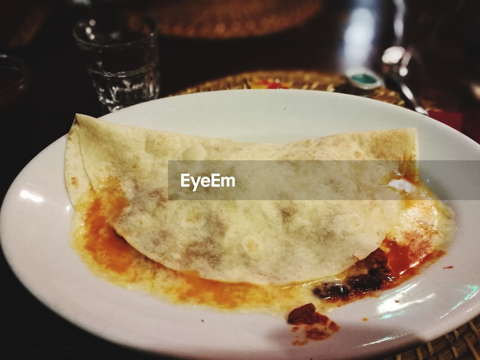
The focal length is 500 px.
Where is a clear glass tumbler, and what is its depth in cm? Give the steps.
Pixel: (120, 58)
Opposite edges: (104, 14), (137, 103)
Size in the image = sqrt((137 - 104)^2 + (103 - 14)^2) = 95 px
True size: about 8.0 cm
Depth = focal length * true size / size in the image = 500 * 8.0 / 95 = 42.1 cm
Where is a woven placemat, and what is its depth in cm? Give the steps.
Pixel: (291, 82)
Opposite edges: (174, 94), (399, 96)
Size in the image = sqrt((399 - 174)^2 + (96 - 94)^2) = 225 px
True size: about 19.7 cm
Depth = focal length * true size / size in the image = 500 * 19.7 / 225 = 43.8 cm
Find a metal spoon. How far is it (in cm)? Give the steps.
Pixel: (399, 72)
Opposite edges: (389, 47), (422, 114)
Size in the image = sqrt((422 - 389)^2 + (114 - 47)^2) = 75 px
True size: about 7.4 cm
Depth = focal length * true size / size in the image = 500 * 7.4 / 75 = 49.3 cm
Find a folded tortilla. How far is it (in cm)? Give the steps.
Pixel: (236, 222)
Opposite edges: (65, 176), (394, 222)
Size in the image = sqrt((394 - 65)^2 + (222 - 176)^2) = 332 px
True size: about 19.6 cm
Depth = focal length * true size / size in the image = 500 * 19.6 / 332 = 29.5 cm
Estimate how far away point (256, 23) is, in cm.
57.1
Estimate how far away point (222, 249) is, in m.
0.28
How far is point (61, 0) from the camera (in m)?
0.64
